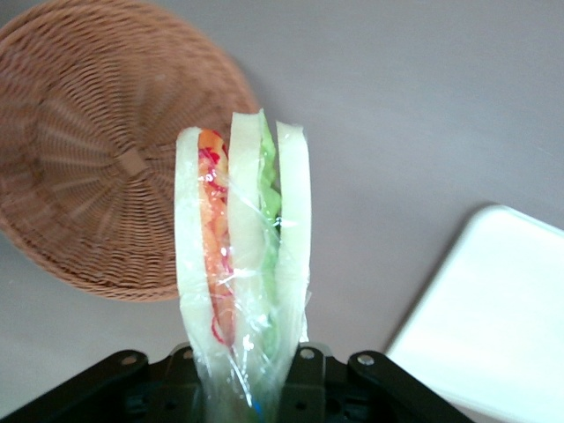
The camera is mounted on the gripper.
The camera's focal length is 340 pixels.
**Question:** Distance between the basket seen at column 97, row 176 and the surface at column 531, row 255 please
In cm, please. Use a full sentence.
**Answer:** The Euclidean distance from the basket seen at column 97, row 176 to the surface at column 531, row 255 measures 50.7 centimeters.

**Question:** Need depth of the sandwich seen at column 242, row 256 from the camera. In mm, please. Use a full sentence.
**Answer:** The distance between the lens and the sandwich seen at column 242, row 256 is 108 millimeters.

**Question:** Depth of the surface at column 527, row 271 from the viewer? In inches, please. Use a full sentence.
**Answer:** The depth of the surface at column 527, row 271 is 16.2 inches.

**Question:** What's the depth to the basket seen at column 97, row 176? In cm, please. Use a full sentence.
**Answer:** Seen from the camera, the basket seen at column 97, row 176 lies at a depth of 37.1 centimeters.

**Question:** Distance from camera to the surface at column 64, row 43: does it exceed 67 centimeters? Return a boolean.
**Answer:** false

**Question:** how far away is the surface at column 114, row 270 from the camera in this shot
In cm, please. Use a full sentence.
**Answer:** In this image, the depth of the surface at column 114, row 270 is roughly 38.4 centimeters.

